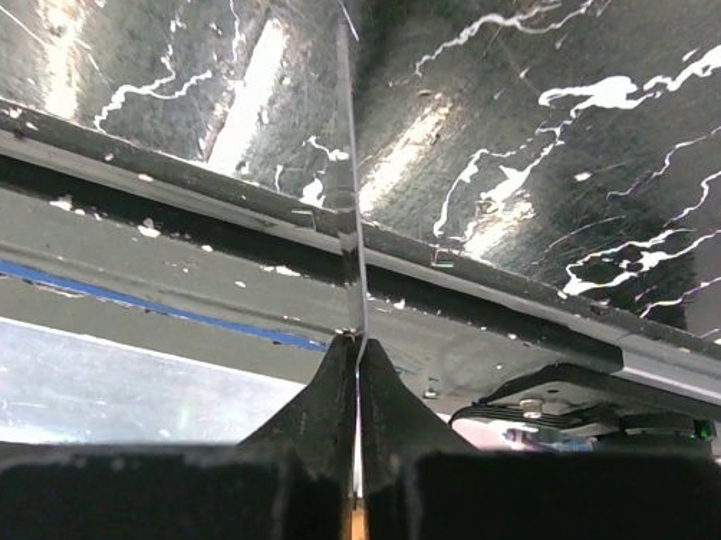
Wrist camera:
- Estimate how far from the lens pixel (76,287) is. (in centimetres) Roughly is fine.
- 24 cm.
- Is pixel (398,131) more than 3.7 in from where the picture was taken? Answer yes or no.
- Yes.
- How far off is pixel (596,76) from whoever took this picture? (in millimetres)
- 124 mm.
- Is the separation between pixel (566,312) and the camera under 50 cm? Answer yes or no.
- Yes.
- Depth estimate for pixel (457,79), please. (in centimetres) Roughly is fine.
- 13 cm.
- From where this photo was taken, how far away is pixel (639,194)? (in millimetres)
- 158 mm.
